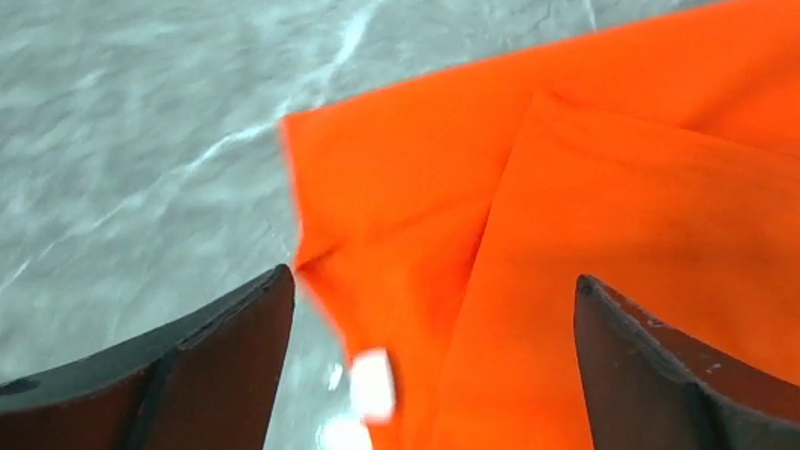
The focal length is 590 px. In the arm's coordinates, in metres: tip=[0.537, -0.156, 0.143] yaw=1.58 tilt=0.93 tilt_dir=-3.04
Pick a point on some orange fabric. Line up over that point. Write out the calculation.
Orange fabric: pixel (725, 159)
Spot straight below the gripper: (473, 270)
Error right in the picture ~ 0.099 m
Error up in the picture ~ 0.044 m
Picture right, in the arm's axes = (cos(yaw), sin(yaw)) = (cos(1.58), sin(1.58)) = (-0.009, 1.000)
Picture up, in the arm's axes = (-sin(yaw), cos(yaw)) = (-1.000, -0.009)
Move = error right * picture right + error up * picture up = 0.099 * (-0.009, 1.000) + 0.044 * (-1.000, -0.009) = (-0.045, 0.099) m
New position = tip + move = (0.537, -0.156) + (-0.045, 0.099) = (0.492, -0.057) m
Distance to move = sqrt((-0.045)**2 + 0.099**2) = 0.109 m
Lined up before moving (within 0.02 m)? 0.109 >= 0.02, so no
